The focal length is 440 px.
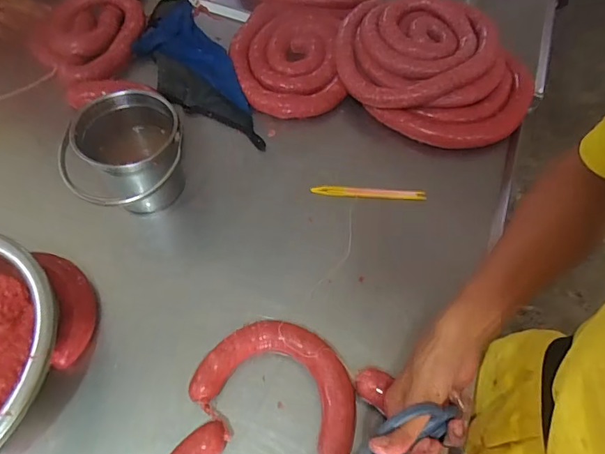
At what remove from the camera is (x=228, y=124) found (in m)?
0.760

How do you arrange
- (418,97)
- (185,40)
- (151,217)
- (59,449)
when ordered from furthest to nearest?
(185,40)
(418,97)
(151,217)
(59,449)

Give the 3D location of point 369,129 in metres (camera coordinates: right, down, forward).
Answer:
(0.118, -0.173, 0.771)

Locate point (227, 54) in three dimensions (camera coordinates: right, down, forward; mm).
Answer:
(-141, -325, 814)

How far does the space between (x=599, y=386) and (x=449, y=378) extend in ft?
0.431

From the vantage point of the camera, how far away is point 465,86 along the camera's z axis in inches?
29.94

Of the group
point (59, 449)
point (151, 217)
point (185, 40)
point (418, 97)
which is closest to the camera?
point (59, 449)

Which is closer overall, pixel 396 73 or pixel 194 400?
pixel 194 400

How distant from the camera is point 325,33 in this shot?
862 mm

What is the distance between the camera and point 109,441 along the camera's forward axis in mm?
505

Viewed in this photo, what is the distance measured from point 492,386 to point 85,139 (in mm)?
626

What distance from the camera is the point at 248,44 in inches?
33.37

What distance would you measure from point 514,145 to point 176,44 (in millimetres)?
630

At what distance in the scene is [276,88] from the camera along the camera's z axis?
2.551ft

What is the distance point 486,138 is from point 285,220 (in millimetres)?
379

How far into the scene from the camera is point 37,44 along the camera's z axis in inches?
30.90

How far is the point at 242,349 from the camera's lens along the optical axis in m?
0.544

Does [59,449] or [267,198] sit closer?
[59,449]

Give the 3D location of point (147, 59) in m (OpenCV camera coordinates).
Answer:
(-0.290, -0.314, 0.807)

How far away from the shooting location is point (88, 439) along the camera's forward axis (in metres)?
0.504

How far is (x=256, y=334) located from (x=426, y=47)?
1.853 ft

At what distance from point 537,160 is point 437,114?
1333 millimetres

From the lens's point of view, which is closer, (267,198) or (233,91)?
(267,198)
